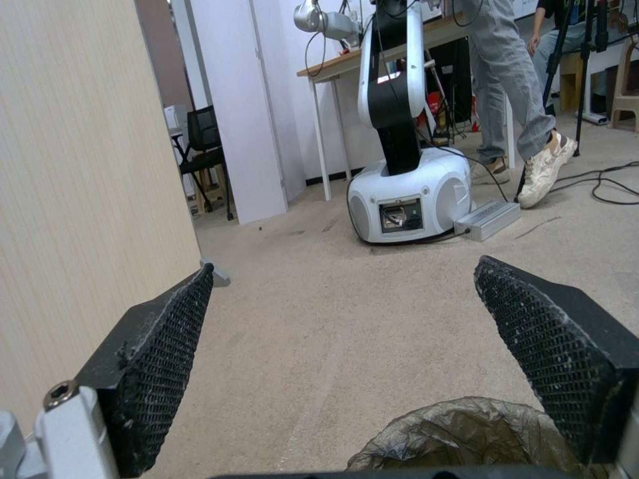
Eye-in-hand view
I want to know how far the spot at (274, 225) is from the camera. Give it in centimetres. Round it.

207 centimetres.

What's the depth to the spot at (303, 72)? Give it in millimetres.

2102 millimetres.

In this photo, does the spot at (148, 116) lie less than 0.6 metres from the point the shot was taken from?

No.

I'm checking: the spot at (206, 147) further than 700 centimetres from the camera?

No.

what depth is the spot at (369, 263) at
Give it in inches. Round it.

51 inches.

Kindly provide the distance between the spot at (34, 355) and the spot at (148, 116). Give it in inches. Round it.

28 inches.

